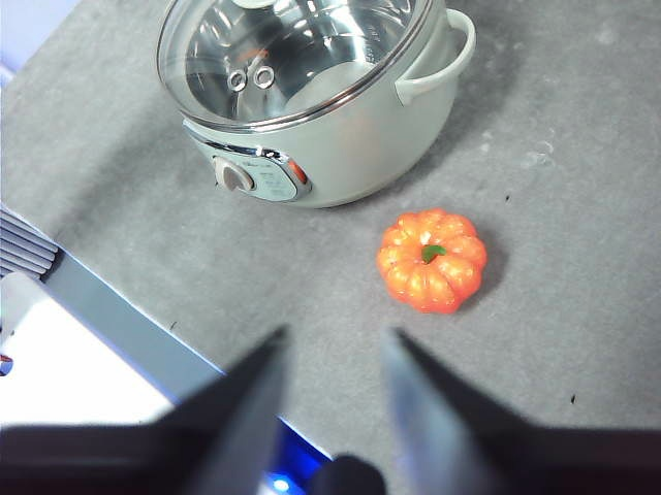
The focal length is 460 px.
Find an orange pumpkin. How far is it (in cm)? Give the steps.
Location: (432, 255)
Endpoints: (382, 244), (480, 277)
Span in pixels = sqrt((480 - 382)^2 + (277 - 244)^2) = 103 px
True span ≈ 7.8 cm
Depth = focal length * true span / span in pixels = 460 * 7.8 / 103 = 34.8 cm
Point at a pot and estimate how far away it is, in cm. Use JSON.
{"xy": [308, 116], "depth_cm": 32.3}
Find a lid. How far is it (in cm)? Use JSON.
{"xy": [249, 67], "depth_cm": 48.7}
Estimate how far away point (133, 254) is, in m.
0.50
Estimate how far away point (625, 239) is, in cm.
35.2
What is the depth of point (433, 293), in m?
0.34
